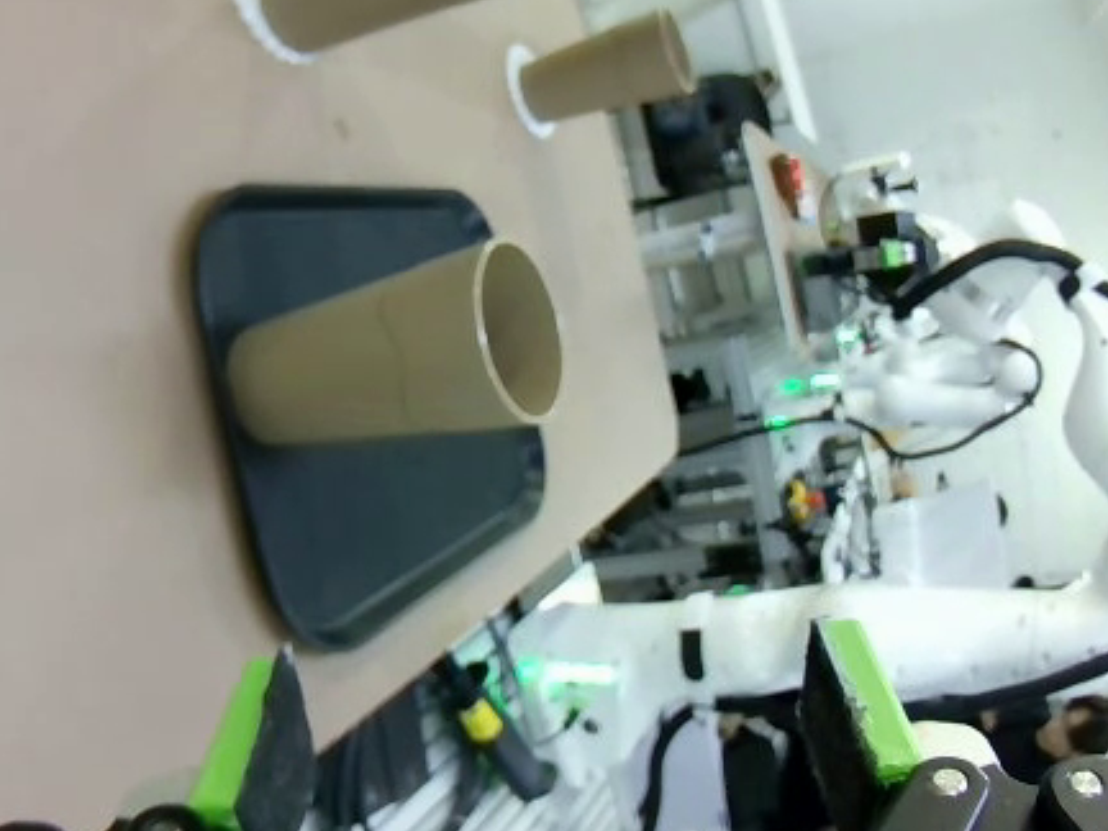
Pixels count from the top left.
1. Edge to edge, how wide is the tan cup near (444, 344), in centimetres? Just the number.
7.2
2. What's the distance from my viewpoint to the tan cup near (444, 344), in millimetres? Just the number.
392
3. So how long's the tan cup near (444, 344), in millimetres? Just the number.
169
